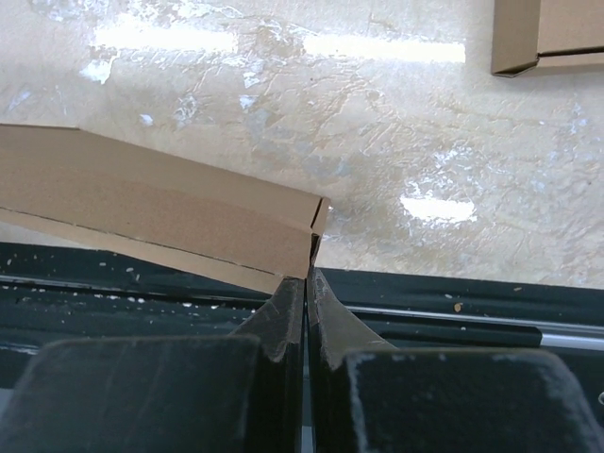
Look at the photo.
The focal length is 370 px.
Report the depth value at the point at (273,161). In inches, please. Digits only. 10.8
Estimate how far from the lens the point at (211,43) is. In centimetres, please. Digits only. 25.5
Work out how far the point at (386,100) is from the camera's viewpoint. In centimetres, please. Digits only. 25.5
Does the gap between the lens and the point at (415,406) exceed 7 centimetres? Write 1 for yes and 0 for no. 0
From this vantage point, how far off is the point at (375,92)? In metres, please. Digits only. 0.254
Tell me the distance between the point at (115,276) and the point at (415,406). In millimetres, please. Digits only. 349
